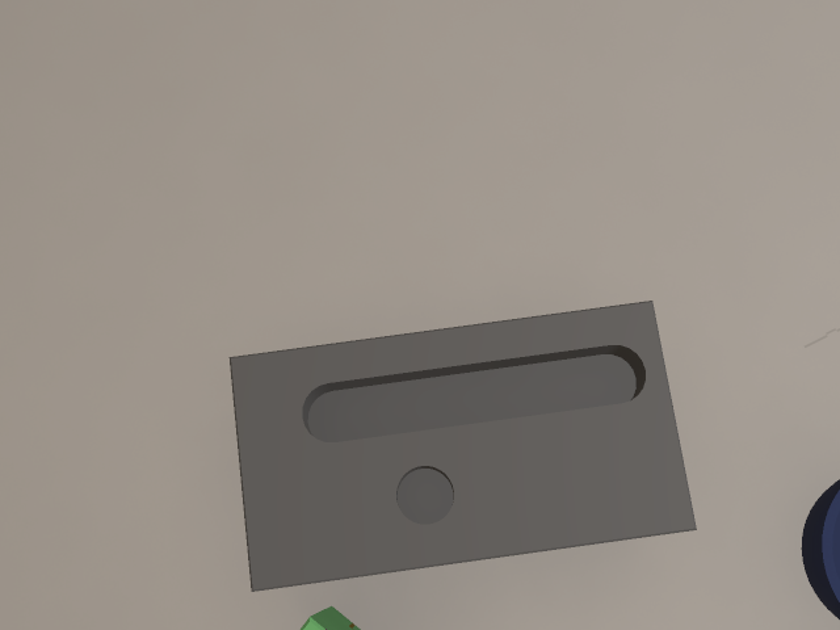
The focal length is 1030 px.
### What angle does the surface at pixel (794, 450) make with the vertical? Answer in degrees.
90

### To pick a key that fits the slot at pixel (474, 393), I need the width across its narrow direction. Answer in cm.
1.6

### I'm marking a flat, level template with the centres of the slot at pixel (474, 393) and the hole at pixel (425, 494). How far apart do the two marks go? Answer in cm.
2.9

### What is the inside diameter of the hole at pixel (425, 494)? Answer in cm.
1.5

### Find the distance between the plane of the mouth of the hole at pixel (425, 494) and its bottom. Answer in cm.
0.8

